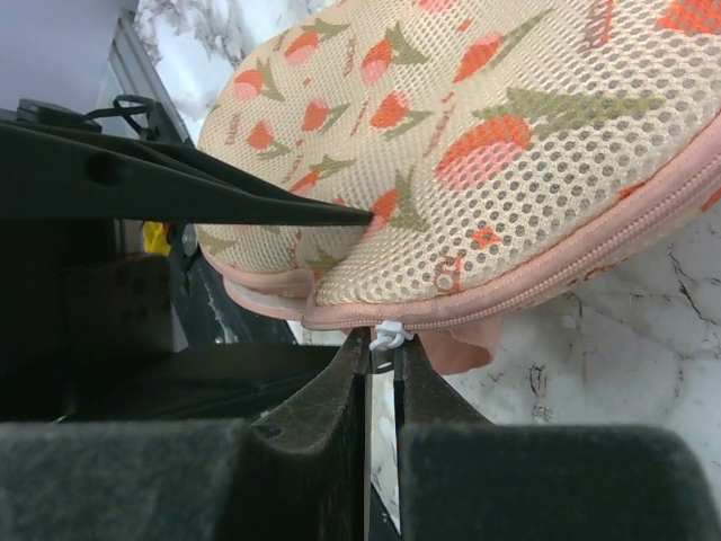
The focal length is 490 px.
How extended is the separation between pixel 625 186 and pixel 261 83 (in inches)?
7.10

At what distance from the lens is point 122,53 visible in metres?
0.637

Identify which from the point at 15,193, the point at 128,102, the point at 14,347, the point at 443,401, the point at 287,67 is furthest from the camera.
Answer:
the point at 128,102

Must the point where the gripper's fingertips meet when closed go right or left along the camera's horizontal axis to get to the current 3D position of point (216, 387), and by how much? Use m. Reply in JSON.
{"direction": "left", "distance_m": 0.050}

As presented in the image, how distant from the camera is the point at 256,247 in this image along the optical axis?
185 mm

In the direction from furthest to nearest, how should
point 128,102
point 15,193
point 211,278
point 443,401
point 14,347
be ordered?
point 128,102, point 211,278, point 14,347, point 15,193, point 443,401

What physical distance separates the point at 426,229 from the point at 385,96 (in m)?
0.082

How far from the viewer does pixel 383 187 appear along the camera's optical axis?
15.5cm

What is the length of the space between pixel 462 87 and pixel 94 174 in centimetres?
10.4

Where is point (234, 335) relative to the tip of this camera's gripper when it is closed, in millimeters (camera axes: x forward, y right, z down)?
(245, -105, 32)

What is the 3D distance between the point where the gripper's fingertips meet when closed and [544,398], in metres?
0.092

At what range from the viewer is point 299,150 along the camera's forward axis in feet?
0.645

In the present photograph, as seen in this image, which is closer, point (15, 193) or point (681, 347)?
point (15, 193)

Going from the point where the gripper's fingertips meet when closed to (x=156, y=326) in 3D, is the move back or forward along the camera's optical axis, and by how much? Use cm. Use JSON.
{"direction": "forward", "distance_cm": 3.6}

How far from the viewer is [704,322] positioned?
15.4 cm

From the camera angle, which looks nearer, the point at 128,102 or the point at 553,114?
the point at 553,114

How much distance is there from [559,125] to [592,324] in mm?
107

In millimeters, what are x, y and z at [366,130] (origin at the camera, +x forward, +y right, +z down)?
(178, 3, -51)

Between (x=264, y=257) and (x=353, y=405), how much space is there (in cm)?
10.4

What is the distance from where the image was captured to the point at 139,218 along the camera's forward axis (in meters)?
0.127

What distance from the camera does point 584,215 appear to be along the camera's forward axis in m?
0.093

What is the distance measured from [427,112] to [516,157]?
0.060 metres

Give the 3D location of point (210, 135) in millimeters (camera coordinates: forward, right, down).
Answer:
(233, -69, -62)

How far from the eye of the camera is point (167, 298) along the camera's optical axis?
0.627 feet

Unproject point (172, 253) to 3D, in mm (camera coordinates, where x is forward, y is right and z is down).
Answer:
(481, -176, -17)

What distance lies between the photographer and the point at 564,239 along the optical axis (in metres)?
0.096

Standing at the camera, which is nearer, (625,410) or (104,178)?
(104,178)
